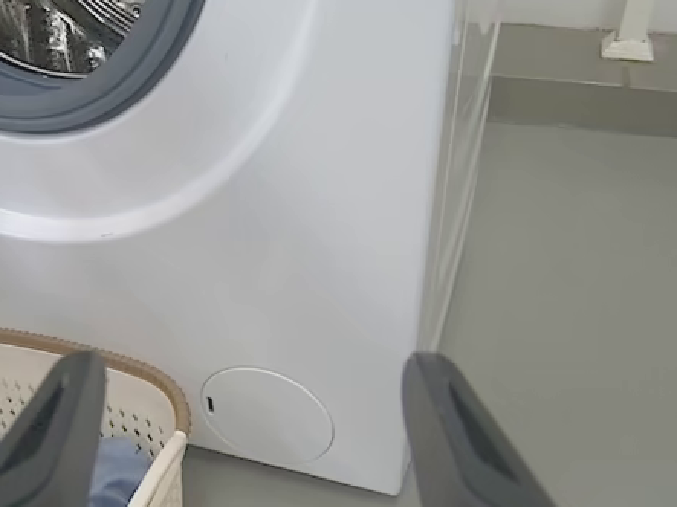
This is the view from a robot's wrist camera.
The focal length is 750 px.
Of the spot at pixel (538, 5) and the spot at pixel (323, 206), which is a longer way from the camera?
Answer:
the spot at pixel (538, 5)
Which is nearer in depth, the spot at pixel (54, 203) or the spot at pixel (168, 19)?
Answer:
the spot at pixel (168, 19)
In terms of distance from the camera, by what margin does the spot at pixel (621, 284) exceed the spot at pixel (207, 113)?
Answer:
39.5 centimeters
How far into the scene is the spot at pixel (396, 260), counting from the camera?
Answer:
45.9 centimeters
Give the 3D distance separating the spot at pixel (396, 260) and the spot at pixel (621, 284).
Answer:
46.8 centimeters
